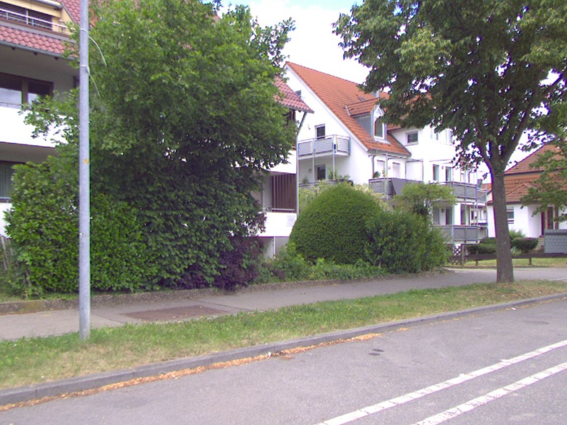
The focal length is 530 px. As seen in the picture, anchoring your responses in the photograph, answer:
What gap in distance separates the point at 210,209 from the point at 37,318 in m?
4.35

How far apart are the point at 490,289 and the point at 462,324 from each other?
4456mm

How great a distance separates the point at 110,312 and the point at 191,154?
11.1 feet

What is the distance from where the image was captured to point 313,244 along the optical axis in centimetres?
1663

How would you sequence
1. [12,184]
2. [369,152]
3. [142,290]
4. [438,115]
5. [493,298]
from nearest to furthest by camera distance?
[12,184]
[142,290]
[493,298]
[438,115]
[369,152]

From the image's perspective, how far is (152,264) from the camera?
10.1m

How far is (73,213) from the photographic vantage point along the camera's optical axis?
8.99m

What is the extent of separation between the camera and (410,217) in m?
16.3

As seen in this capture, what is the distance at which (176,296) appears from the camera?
10.5m

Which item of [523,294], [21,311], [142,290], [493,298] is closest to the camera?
[21,311]

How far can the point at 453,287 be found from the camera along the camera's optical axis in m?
13.3

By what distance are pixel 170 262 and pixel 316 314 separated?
128 inches

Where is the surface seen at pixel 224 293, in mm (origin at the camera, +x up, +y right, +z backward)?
(-1675, -1296, -11393)

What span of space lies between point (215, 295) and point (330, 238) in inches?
243

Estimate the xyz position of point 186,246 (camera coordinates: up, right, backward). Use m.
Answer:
(-0.66, -1.99, -10.66)

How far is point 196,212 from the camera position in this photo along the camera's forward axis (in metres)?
10.6

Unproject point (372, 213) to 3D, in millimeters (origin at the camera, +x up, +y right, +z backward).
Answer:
(-54, 2703, -16631)

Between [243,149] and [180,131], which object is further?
[243,149]

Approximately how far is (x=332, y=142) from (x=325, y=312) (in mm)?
25300

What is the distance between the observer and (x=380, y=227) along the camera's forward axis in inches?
633

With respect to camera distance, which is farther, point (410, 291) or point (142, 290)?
point (410, 291)

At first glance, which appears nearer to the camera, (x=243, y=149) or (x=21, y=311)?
(x=21, y=311)

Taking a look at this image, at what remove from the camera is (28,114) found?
37.5ft
